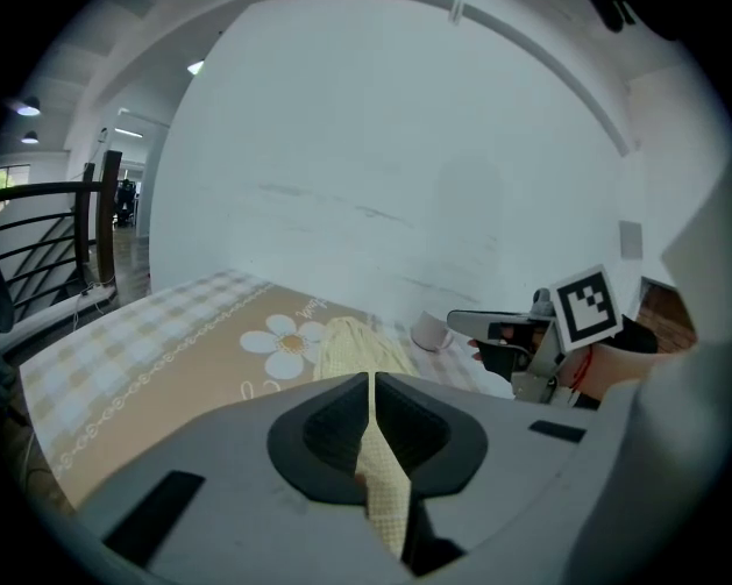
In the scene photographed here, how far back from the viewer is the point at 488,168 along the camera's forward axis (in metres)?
0.390

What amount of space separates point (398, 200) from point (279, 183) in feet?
1.117

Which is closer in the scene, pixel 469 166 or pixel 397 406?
pixel 397 406

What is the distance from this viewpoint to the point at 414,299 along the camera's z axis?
51.7cm

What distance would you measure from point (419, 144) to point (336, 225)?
0.325 m

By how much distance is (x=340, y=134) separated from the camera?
380 mm

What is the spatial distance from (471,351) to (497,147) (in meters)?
0.697

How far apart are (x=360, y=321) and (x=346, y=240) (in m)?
0.227

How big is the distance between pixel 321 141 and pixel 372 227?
11.37 inches

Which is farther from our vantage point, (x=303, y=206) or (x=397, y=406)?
(x=303, y=206)

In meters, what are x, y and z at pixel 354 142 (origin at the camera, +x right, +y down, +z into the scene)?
(-0.032, -0.407, 0.388)

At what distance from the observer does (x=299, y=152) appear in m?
0.397

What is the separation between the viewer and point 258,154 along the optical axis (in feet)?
1.292

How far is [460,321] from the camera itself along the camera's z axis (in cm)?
20.7

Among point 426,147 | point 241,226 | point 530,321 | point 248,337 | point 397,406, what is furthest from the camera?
point 241,226

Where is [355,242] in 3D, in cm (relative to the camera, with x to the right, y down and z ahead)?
(-2.9, -13.8, 47.2)

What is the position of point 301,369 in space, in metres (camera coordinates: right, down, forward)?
(-0.103, 0.124, 0.260)

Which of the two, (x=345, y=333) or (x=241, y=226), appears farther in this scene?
(x=241, y=226)

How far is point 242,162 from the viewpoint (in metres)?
0.399

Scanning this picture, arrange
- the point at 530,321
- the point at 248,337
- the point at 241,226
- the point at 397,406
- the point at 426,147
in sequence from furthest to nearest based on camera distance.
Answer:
the point at 241,226 > the point at 426,147 > the point at 248,337 > the point at 530,321 > the point at 397,406

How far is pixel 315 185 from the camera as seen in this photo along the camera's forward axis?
427 millimetres

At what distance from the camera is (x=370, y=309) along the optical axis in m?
0.529

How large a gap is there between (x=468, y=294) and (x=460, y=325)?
1.205ft
